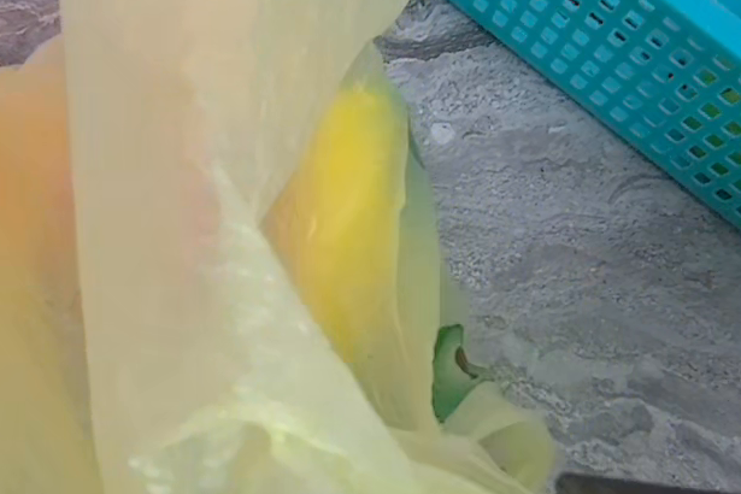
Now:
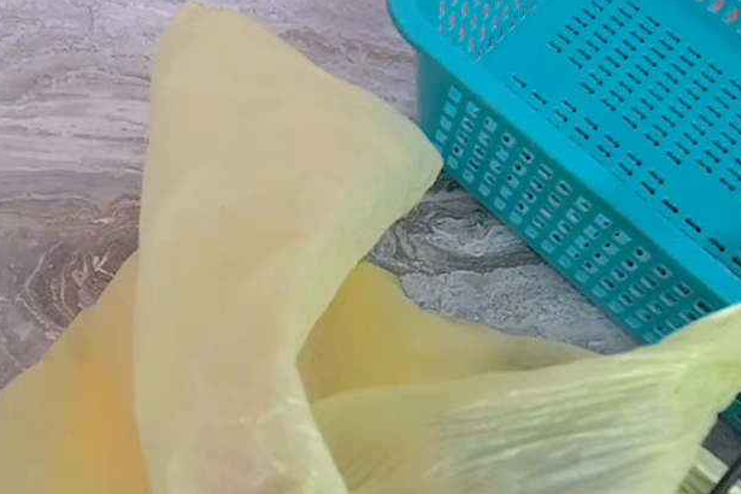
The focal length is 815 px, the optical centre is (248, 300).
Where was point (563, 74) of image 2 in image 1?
out of view
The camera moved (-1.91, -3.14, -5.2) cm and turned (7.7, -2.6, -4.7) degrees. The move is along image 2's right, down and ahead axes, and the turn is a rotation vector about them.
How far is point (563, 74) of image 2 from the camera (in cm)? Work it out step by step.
Match in image 1: out of view, so can't triangulate
Depth by eye ≈ 48.0 cm
